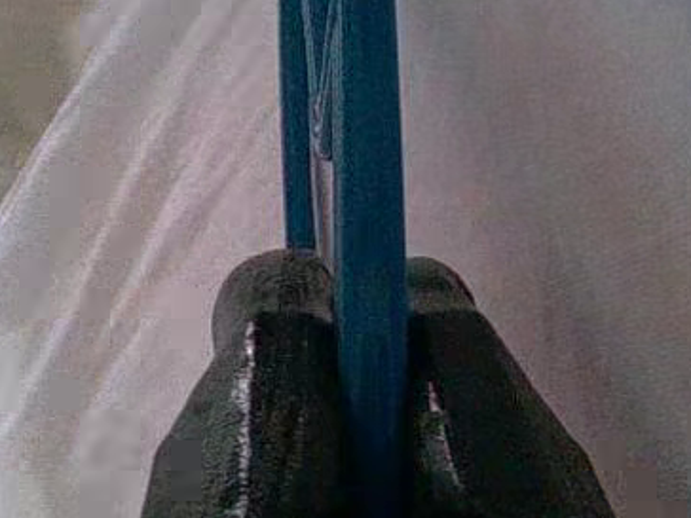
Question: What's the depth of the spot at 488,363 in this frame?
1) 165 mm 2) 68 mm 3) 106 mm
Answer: 2

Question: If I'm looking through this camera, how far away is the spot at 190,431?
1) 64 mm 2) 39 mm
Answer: 1

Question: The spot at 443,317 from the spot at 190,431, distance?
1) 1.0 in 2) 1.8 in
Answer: 1

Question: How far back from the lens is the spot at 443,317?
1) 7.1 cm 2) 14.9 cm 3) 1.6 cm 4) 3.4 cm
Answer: 1

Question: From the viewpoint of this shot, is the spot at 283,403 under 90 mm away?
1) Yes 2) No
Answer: 1

